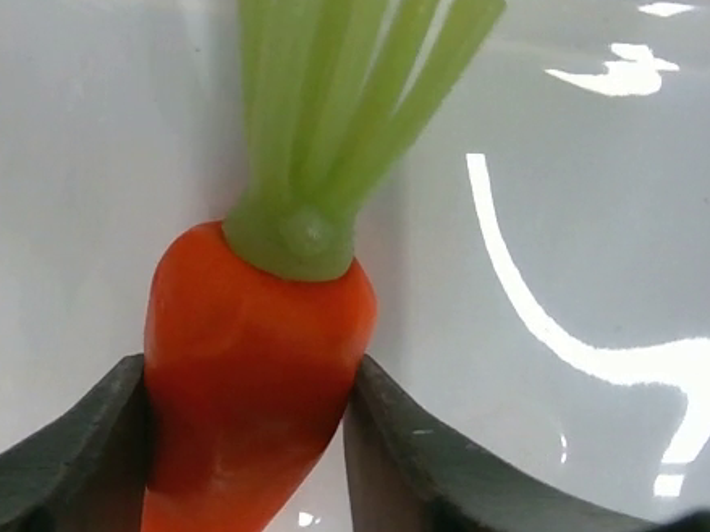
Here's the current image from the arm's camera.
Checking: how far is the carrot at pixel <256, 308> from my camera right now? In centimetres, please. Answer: 11.7 centimetres or so.
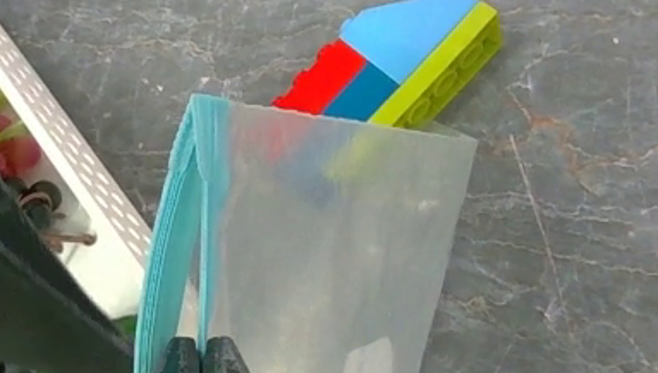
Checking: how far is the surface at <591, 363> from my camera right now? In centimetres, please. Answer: 31.1 centimetres or so.
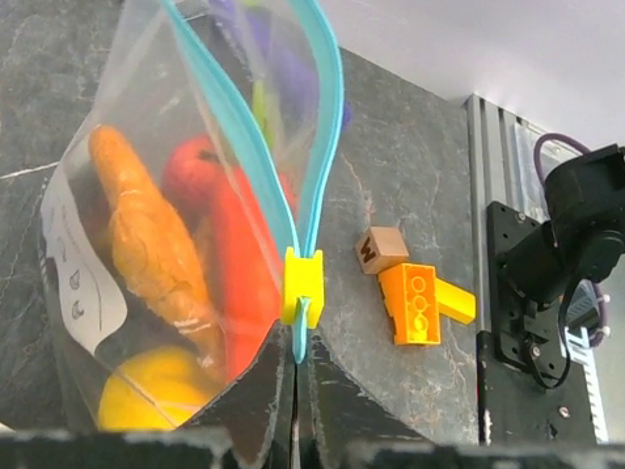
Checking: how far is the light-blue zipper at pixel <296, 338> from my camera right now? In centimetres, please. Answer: 12.2 centimetres or so.
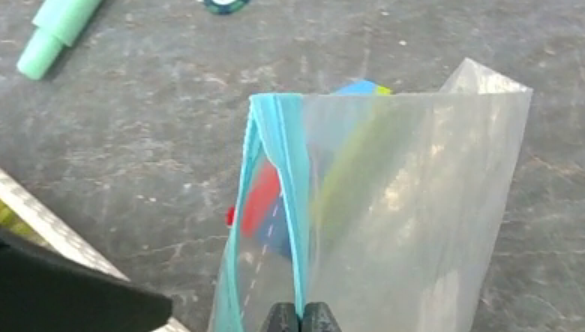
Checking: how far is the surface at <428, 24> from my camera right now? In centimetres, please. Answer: 41.5 centimetres or so.
